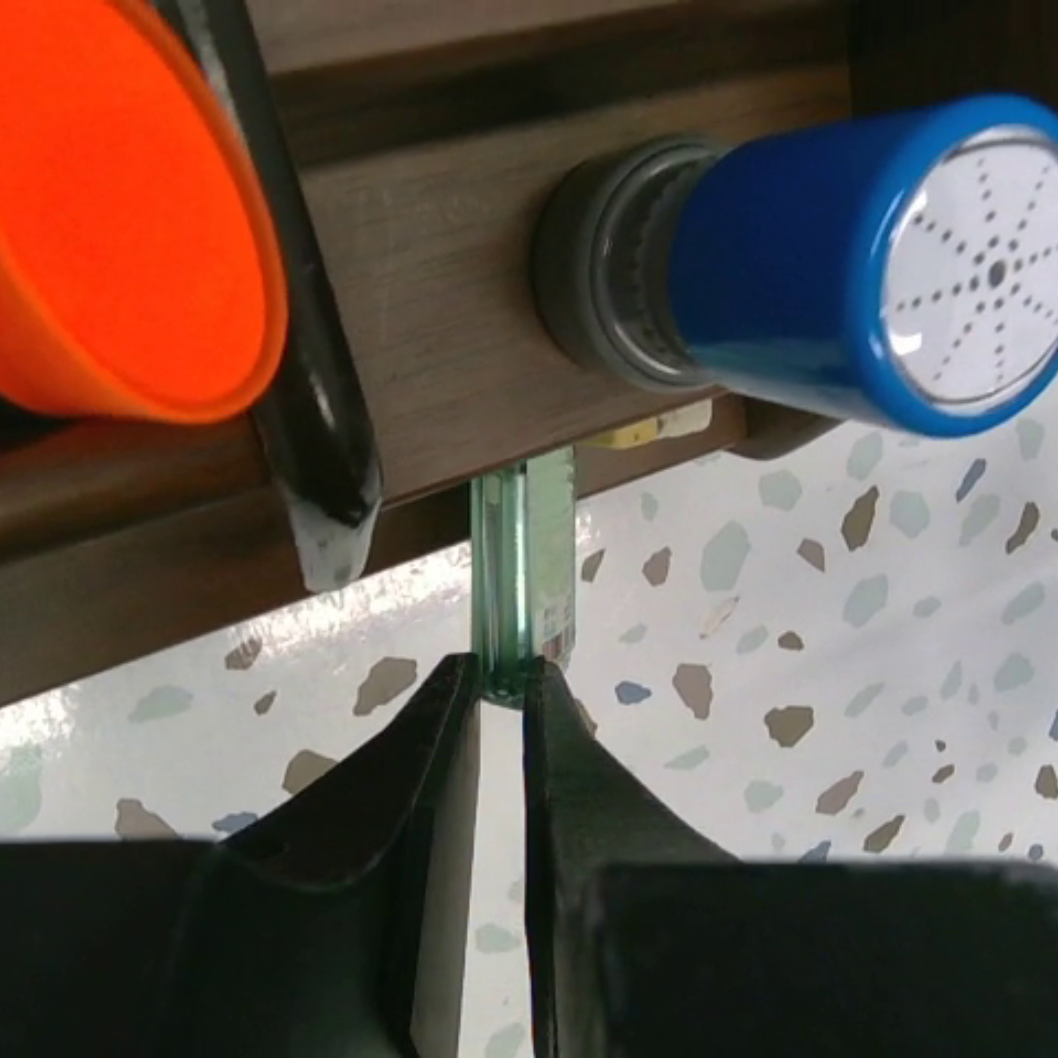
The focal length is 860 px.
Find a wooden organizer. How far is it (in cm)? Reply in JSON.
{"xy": [9, 563], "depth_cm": 6.8}
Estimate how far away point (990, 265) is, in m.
0.069
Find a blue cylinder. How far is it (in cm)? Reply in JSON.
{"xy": [787, 230], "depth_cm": 7.2}
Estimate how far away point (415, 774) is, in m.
0.093
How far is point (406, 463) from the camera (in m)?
0.120
